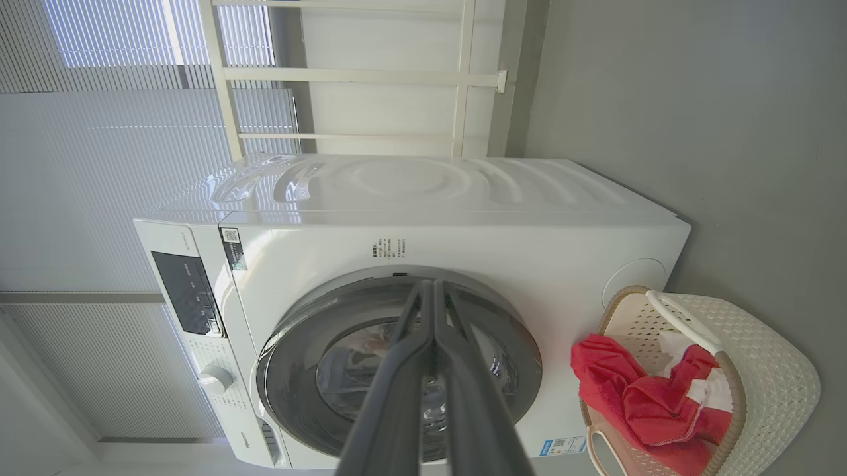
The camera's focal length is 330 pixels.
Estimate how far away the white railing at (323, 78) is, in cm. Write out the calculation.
Actual size ≈ 83.3 cm
Endpoints: (215, 80), (505, 75)
Size in pixels = √((505 - 215)² + (80 - 75)²) = 290 px
Depth = focal length · actual size / size in pixels = 330 · 83.3 / 290 = 94.8 cm
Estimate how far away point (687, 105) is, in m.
0.474
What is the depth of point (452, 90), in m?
1.030
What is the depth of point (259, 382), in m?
0.479
